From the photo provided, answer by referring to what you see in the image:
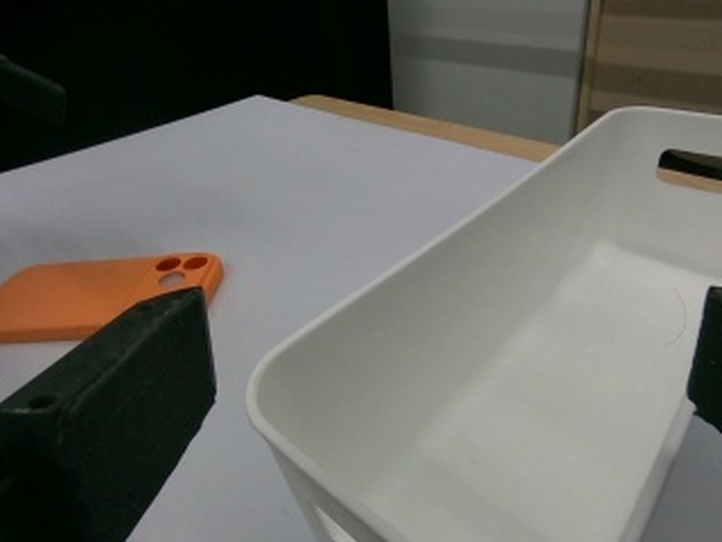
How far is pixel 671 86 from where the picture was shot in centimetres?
120.7

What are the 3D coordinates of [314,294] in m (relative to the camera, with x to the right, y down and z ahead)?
(-0.029, 0.015, 0.320)

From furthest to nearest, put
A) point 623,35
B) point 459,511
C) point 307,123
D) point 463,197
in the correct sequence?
point 623,35
point 307,123
point 463,197
point 459,511

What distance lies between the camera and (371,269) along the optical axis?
1.101ft

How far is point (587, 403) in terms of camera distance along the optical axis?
0.714 ft

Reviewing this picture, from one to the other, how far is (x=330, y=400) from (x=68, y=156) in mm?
583

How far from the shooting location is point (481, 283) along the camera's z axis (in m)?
0.213

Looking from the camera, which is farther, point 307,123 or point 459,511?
point 307,123

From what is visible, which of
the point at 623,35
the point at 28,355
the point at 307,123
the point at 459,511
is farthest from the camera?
the point at 623,35

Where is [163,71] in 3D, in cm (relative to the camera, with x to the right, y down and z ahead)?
(-47.3, -48.4, 122.8)

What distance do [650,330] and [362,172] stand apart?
30.0cm

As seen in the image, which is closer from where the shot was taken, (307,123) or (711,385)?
(711,385)

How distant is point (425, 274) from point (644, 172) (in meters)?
0.188

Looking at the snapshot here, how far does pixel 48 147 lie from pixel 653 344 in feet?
4.035

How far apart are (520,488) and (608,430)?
0.050 m

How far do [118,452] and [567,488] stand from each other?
0.578ft

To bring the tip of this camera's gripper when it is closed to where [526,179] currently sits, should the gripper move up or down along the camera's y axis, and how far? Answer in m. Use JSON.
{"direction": "up", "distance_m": 0.047}

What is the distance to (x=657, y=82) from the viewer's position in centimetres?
122.6

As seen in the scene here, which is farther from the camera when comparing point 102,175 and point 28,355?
point 102,175

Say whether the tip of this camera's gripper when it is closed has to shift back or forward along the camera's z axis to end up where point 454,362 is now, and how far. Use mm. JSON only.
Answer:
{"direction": "forward", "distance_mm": 107}

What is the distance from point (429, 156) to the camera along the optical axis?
48.6 centimetres

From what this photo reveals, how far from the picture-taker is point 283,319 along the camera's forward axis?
0.997 ft

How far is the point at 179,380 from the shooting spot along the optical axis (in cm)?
8.2

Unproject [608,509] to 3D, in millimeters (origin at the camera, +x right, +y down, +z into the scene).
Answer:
(94, 91, 178)

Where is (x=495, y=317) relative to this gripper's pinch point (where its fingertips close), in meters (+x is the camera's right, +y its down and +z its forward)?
(0.047, 0.016, 0.123)

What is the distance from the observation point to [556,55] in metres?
1.371

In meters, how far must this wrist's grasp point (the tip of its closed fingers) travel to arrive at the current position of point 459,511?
0.116
